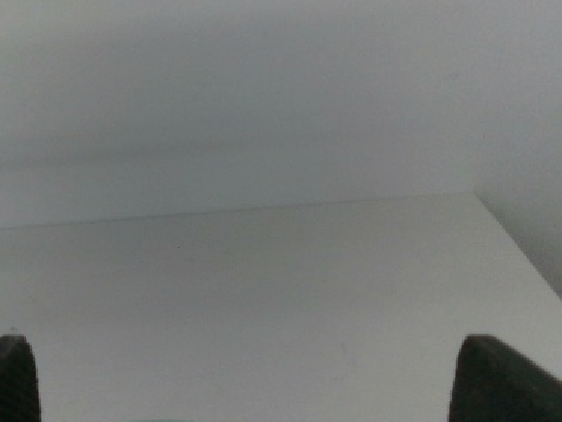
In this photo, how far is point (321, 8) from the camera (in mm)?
594

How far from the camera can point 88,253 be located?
592 millimetres

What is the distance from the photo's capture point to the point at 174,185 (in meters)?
0.65

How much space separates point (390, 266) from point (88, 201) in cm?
29.2

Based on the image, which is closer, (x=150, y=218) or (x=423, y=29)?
(x=423, y=29)

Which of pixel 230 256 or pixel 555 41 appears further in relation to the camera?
pixel 555 41

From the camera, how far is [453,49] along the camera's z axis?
24.40 inches

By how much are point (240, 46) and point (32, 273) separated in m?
0.27

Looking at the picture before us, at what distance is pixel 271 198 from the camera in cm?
66.2

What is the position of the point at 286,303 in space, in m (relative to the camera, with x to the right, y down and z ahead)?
(0.004, 0.068, 0.505)

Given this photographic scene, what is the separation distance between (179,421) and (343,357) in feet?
0.42

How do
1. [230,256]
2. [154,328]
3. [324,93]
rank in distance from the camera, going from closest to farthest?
[154,328], [230,256], [324,93]

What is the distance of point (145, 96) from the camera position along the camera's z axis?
0.61 metres

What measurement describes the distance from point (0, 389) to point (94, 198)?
1.865 feet

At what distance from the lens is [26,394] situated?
0.353ft

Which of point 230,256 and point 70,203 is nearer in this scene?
point 230,256

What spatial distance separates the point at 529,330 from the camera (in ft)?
1.53

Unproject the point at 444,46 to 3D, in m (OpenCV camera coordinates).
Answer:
(0.141, -0.143, 0.618)

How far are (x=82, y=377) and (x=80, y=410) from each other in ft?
0.11

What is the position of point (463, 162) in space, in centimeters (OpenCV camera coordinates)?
(16.8, -4.5, 66.5)

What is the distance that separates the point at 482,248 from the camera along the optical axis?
0.57m

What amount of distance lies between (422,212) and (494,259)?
10.2 cm

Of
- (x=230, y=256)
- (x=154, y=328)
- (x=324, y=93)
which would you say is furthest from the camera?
(x=324, y=93)
